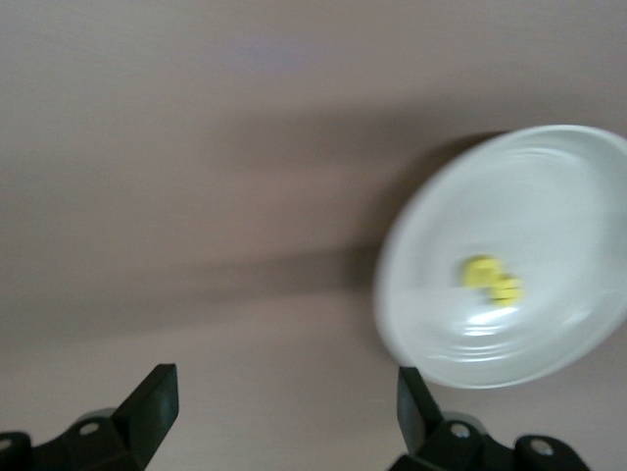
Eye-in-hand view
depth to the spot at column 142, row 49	200 millimetres
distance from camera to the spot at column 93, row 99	207 millimetres
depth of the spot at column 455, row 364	296 millimetres
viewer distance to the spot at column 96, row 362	273 millimetres
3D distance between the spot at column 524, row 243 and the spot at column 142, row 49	273 millimetres
